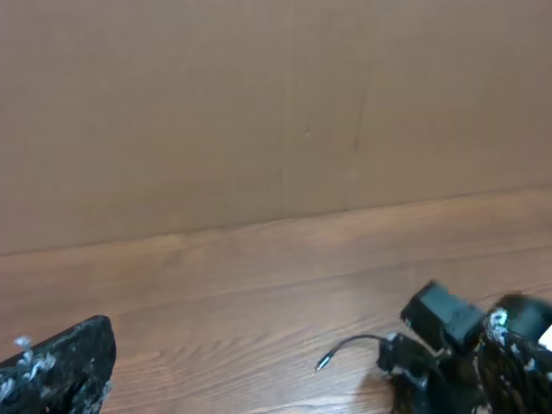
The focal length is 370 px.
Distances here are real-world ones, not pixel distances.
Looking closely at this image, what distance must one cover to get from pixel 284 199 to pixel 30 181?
0.462 m

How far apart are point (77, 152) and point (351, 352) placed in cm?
57.4

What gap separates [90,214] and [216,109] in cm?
34.3

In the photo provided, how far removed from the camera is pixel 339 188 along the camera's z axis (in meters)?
0.796

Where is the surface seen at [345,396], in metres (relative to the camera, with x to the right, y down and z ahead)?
(0.111, 0.301, 0.586)

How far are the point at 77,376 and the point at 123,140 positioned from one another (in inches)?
24.22

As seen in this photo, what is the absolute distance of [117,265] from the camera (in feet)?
2.529

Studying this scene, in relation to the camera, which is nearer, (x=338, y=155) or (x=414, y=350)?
(x=414, y=350)

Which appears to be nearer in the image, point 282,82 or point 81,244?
point 282,82

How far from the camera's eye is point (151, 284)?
739 mm

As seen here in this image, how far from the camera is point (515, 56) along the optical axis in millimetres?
617

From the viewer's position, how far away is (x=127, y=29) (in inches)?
20.37

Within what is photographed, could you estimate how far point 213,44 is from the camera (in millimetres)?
545

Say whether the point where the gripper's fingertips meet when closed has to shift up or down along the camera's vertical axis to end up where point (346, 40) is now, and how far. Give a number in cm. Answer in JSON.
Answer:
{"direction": "up", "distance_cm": 28.8}

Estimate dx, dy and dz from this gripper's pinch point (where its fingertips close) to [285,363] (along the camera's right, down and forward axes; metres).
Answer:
(0.011, 0.229, 0.530)

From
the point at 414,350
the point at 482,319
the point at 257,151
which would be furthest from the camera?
the point at 257,151

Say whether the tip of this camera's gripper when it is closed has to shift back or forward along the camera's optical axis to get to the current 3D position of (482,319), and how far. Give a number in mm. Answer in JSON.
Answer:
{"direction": "forward", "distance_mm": 298}

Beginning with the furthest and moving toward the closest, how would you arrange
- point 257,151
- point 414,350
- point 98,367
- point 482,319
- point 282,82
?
point 257,151 > point 282,82 > point 414,350 > point 482,319 > point 98,367

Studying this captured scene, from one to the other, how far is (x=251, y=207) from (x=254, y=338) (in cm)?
27.0

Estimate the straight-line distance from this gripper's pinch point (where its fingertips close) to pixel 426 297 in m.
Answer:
0.386

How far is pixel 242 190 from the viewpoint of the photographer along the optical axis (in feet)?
2.501

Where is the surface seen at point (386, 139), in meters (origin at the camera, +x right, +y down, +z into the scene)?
(0.217, -0.132, 0.717)

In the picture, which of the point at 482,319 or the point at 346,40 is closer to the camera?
the point at 482,319

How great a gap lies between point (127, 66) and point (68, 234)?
0.401 metres

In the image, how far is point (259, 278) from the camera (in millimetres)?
737

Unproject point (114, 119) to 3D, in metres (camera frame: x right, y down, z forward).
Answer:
(-0.256, -0.140, 0.612)

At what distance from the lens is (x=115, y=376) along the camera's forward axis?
62.5 cm
